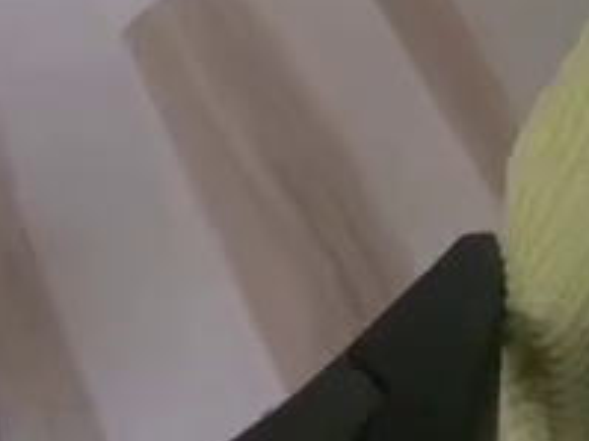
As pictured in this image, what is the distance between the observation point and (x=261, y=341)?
16.0 cm

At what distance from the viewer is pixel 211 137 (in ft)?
0.558

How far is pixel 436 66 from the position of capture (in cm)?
15.1

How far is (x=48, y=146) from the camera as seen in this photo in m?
0.186

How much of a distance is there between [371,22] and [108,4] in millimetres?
55

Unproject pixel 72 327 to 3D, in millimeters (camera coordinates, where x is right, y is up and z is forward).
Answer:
(-37, -18, 178)

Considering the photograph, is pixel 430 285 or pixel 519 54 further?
pixel 519 54

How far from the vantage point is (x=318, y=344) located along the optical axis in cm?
15.5

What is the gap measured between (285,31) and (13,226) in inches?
2.47

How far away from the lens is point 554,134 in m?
0.102

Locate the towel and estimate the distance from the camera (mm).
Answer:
(566, 261), 95 mm

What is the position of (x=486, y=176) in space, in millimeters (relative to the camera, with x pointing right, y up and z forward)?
(29, 7, 145)

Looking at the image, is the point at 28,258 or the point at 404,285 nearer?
the point at 404,285

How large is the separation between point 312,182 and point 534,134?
0.195 ft

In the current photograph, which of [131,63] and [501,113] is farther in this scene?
[131,63]

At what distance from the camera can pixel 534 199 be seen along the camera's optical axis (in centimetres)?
9.9

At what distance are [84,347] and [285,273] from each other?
40 millimetres

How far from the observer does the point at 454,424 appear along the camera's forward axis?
2.81 inches
